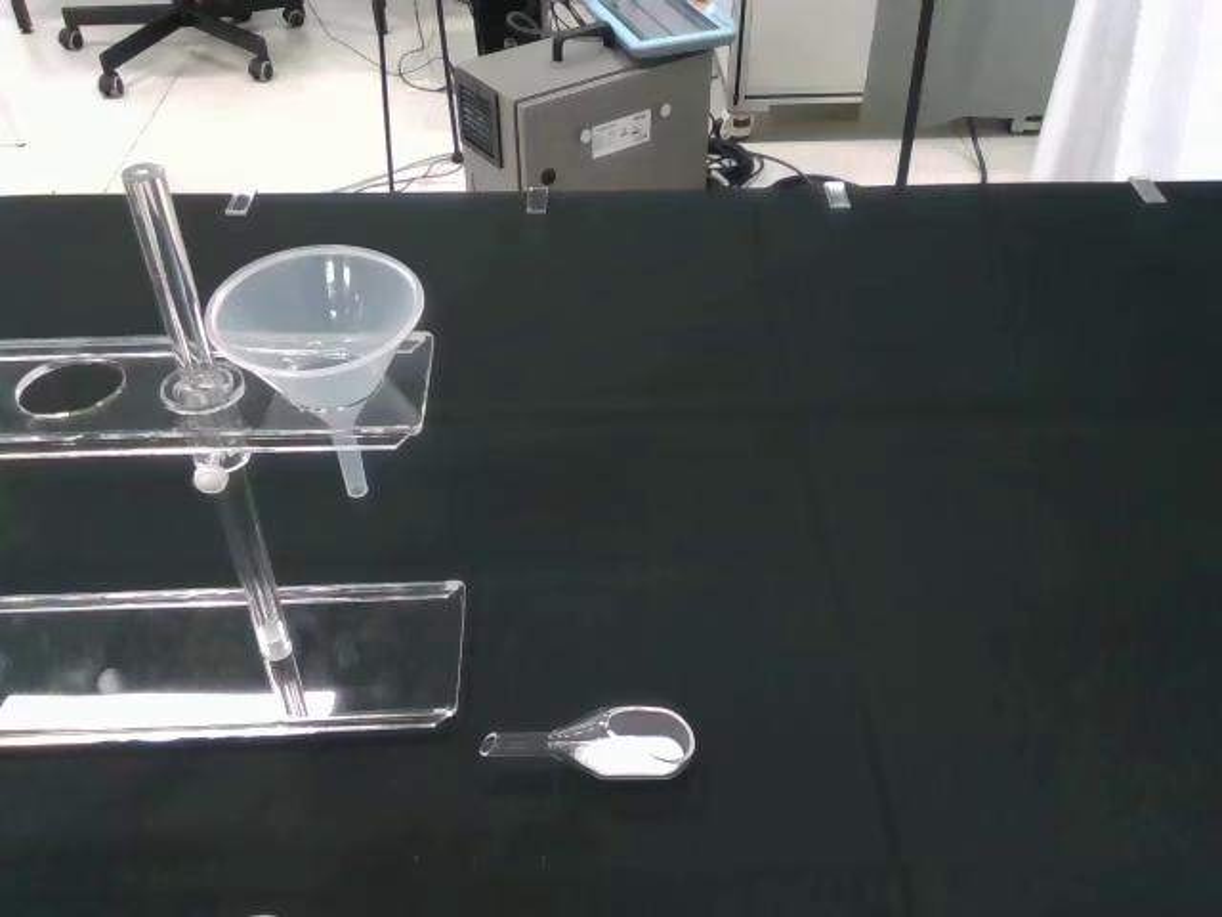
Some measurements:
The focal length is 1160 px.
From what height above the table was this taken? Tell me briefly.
It's 50 cm up.
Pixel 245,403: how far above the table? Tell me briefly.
Its height is 19 cm.
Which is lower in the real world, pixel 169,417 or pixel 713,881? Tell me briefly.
Pixel 713,881 is lower.
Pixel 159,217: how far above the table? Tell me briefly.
Its height is 27 cm.
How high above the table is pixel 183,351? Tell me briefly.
It's 21 cm up.
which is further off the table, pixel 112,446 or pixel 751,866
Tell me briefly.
It's pixel 112,446.
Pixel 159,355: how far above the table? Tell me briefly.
Its height is 20 cm.
